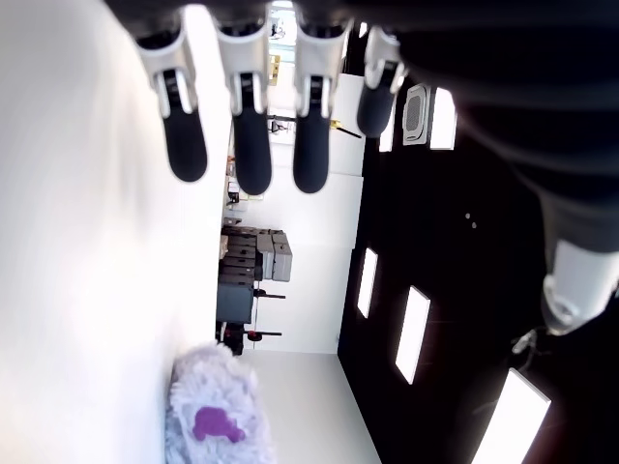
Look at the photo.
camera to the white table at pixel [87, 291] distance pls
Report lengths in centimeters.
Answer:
9.6 cm.
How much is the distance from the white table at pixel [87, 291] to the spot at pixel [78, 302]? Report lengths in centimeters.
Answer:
0.7 cm.
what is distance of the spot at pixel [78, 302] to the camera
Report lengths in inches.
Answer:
3.5 in.
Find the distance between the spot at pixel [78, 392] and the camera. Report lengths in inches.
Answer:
3.5 in.
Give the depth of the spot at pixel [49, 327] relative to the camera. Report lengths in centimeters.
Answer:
7.3 cm.
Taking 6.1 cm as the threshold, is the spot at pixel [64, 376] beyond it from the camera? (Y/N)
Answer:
Y.
